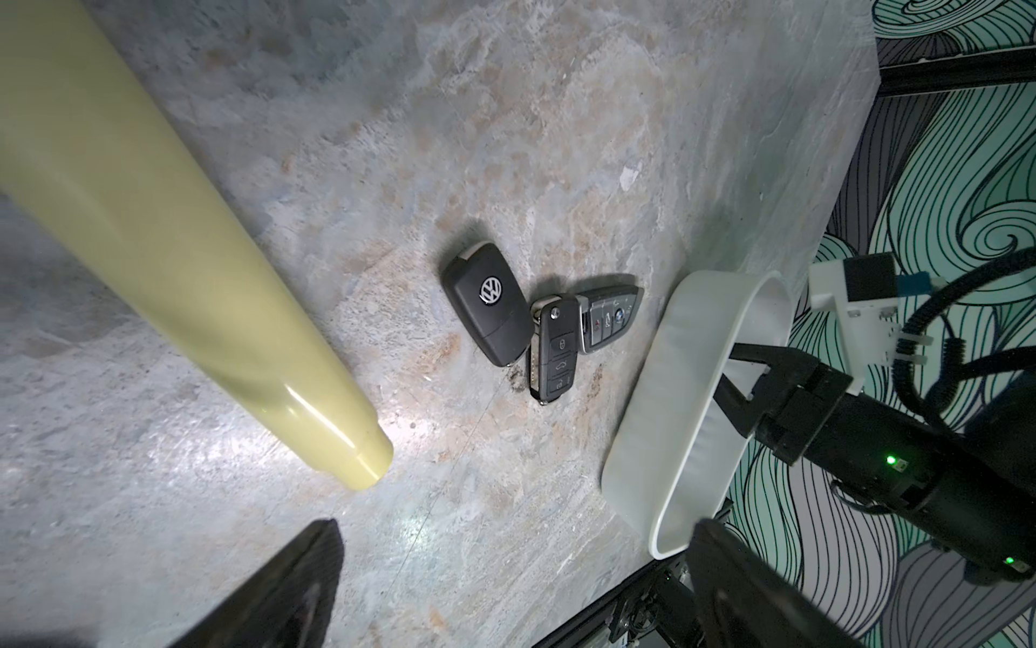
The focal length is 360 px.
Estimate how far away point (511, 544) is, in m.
0.276
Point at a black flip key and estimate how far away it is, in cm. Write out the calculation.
Location: (556, 311)
Edges: (549, 402), (556, 295)
Span in pixels = sqrt((556 - 549)^2 + (402 - 295)^2) = 107 px
Physical span: about 6.5 cm
Depth = focal length * physical span / span in pixels = 360 * 6.5 / 107 = 21.9 cm
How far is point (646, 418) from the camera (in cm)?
29.9
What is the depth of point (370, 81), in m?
0.134
